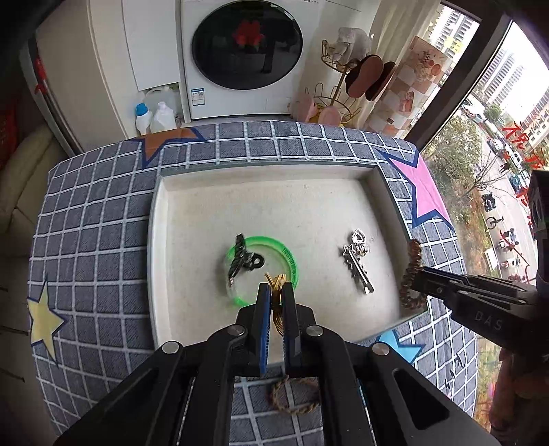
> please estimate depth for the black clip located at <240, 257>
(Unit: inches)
about 7.8 inches
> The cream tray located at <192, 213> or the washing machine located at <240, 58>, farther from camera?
the washing machine
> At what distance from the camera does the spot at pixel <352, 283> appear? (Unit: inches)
about 9.1 inches
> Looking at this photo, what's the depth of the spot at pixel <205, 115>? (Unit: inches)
about 40.0 inches
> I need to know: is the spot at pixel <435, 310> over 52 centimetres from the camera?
no
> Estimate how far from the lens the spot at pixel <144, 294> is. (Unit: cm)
about 19.5 centimetres
